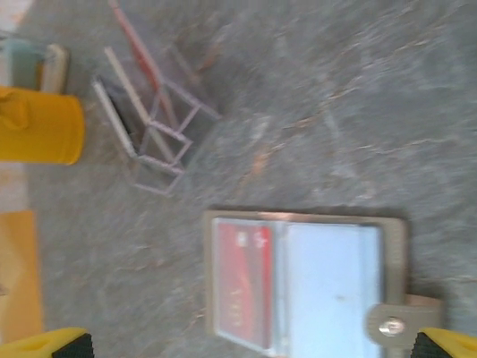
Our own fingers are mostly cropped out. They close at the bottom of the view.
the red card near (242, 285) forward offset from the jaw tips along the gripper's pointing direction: 13.9 cm
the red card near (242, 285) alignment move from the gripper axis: 0.6 cm left, 8.9 cm down
